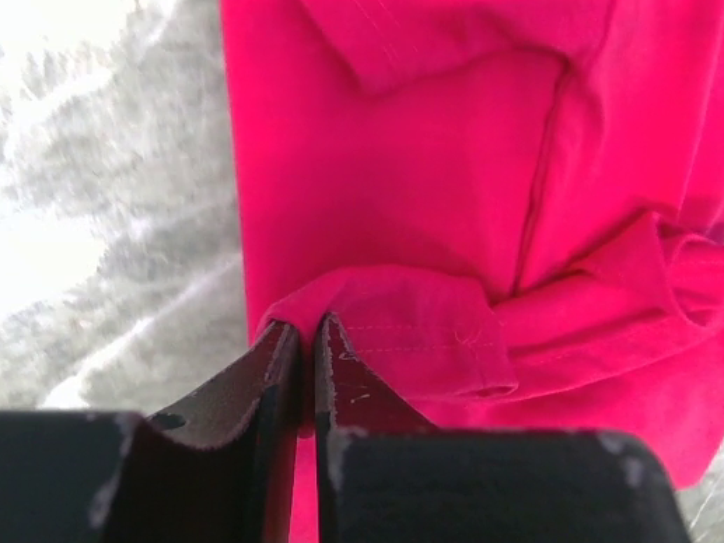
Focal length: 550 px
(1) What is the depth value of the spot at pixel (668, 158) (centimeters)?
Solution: 20.1
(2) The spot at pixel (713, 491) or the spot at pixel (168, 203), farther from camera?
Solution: spot at pixel (713, 491)
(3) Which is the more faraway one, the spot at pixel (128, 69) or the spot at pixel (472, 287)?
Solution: spot at pixel (472, 287)
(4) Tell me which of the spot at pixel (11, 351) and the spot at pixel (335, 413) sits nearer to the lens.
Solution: spot at pixel (335, 413)
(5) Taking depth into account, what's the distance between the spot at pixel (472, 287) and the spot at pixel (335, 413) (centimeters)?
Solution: 11.8
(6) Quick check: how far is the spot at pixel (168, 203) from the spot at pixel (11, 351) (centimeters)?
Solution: 7.1
